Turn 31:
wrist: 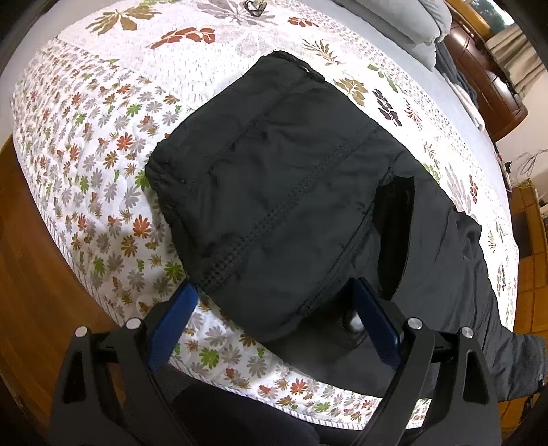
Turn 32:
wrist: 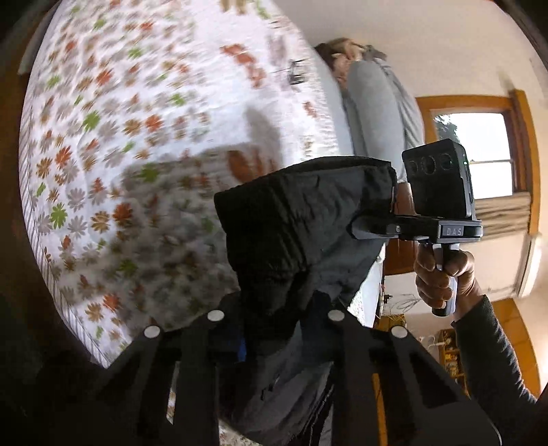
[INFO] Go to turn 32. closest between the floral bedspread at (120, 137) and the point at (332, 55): The floral bedspread at (120, 137)
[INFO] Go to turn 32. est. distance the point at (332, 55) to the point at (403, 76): 29.6 in
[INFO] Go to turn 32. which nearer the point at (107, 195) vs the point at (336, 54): The point at (107, 195)
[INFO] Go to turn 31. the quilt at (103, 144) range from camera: 4.2 in
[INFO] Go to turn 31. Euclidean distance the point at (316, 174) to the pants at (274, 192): 1.1 in
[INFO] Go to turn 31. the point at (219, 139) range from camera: 3.9 in
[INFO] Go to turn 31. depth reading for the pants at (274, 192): 4.1 in
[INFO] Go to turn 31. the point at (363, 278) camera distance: 4.1 in
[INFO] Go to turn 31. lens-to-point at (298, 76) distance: 5.0 in
